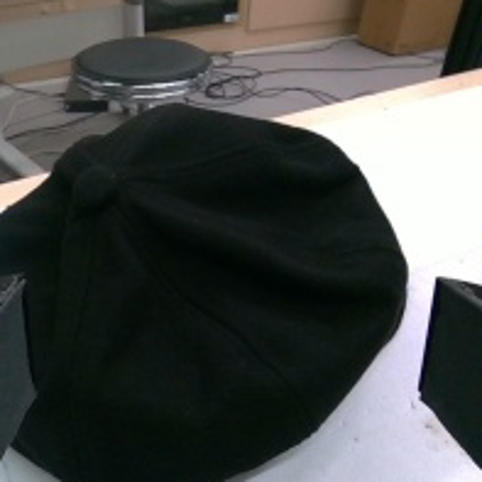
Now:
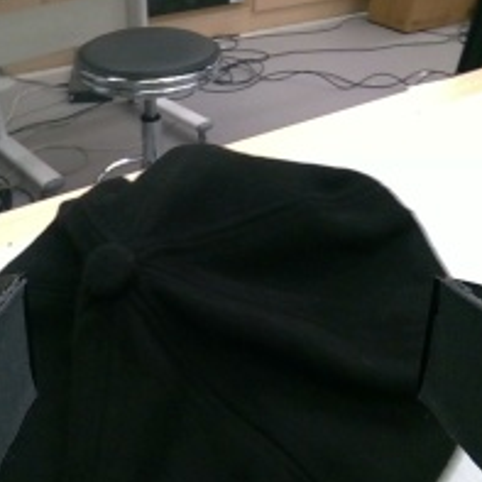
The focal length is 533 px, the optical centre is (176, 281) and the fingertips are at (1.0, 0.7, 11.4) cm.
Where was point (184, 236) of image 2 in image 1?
[159, 168]
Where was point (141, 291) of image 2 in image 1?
[120, 205]
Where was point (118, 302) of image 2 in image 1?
[101, 213]
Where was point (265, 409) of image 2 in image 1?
[221, 303]
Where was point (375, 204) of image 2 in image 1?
[325, 157]
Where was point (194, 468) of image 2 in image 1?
[159, 344]
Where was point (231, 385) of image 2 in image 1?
[192, 283]
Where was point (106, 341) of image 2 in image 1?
[89, 243]
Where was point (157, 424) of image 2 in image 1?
[130, 309]
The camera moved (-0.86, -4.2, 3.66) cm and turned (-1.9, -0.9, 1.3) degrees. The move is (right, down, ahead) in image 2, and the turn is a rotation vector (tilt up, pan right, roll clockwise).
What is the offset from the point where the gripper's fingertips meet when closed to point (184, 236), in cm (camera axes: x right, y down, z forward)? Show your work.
Same point in image 1: (159, 168)
Lens distortion: small
Without the rotation = (159, 168) rotated by (1.9, 0.9, -1.3) degrees = (165, 150)
Shift in y = 150 − 236 = -86 px
Pixels from centre = 150 − 281 = -131 px
Depth = (focal length × move down − pixels from centre × move ahead) ÷ shift = (533 × (-4.2) − (-131) × 3.66) ÷ (-86) = (-2238.6 − (-479.46)) ÷ (-86) = -1759.14 ÷ (-86) = 20.5 cm
Right of the camera = (x − centre x) × depth ÷ focal length = (184 − 176) × 20.5 ÷ 533 = 0.3 cm
Down from the camera = (y − centre y) × depth ÷ focal length = (236 − 281) × 20.5 ÷ 533 = -1.7 cm
From the fingertips = (right, down, depth) − fingertips = (0.3, -1.7, 20.5) − (1.0, 0.7, 11.4) = (-0.7, -2.4, 9.1) cm
Would closing now pinch that exact spot? no
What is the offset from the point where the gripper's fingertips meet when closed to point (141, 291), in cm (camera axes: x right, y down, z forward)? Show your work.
Same point in image 1: (120, 205)
Lens distortion: small
Without the rotation = (120, 205) rotated by (1.9, 0.9, -1.3) degrees = (126, 188)
Shift in y = 188 − 291 = -103 px
Pixels from centre = 188 − 281 = -93 px
Depth = (focal length × move down − pixels from centre × move ahead) ÷ shift = (533 × (-4.2) − (-93) × 3.66) ÷ (-103) = (-2238.6 − (-340.38)) ÷ (-103) = -1898.22 ÷ (-103) = 18.4 cm
Right of the camera = (x − centre x) × depth ÷ focal length = (141 − 176) × 18.4 ÷ 533 = -1.2 cm
Down from the camera = (y − centre y) × depth ÷ focal length = (291 − 281) × 18.4 ÷ 533 = 0.3 cm
From the fingertips = (right, down, depth) − fingertips = (-1.2, 0.3, 18.4) − (1.0, 0.7, 11.4) = (-2.2, -0.4, 7.0) cm
Would closing now pinch that exact spot? no
